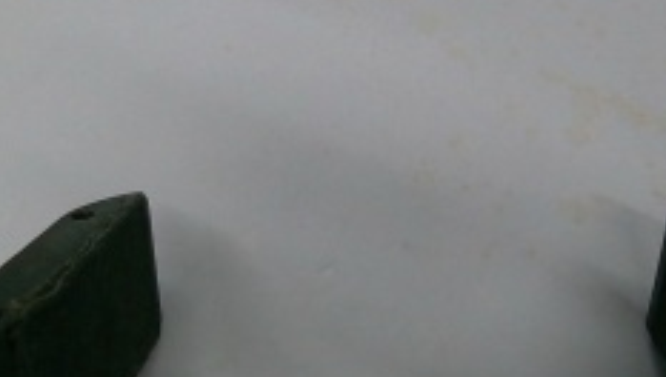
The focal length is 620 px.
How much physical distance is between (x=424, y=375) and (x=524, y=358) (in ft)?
0.054

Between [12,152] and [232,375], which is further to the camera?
[12,152]

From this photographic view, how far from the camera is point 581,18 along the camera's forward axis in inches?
5.20

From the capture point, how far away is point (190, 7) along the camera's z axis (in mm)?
135

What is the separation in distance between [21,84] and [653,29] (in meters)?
0.130

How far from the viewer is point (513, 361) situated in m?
0.097

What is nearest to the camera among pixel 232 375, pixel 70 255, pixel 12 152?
pixel 70 255

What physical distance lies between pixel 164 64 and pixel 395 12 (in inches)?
1.94

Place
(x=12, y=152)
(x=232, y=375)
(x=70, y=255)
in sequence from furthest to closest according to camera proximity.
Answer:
(x=12, y=152), (x=232, y=375), (x=70, y=255)

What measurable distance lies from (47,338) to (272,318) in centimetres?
4.4

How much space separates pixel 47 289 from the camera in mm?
64

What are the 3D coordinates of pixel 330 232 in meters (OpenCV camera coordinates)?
(0.000, 0.008, 0.108)

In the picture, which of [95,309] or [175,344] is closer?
[95,309]

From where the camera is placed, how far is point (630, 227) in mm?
108

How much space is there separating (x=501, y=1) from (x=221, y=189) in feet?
0.240

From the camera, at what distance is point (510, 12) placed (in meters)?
0.133

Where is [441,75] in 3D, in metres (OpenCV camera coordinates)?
(0.022, -0.023, 0.125)

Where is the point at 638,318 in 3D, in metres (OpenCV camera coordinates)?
(0.050, 0.021, 0.100)

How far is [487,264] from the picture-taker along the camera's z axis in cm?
10.5

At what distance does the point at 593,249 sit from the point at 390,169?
38 millimetres

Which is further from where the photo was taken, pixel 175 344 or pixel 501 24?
pixel 501 24

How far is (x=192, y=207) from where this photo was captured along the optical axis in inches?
4.38

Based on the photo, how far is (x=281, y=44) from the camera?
0.425ft
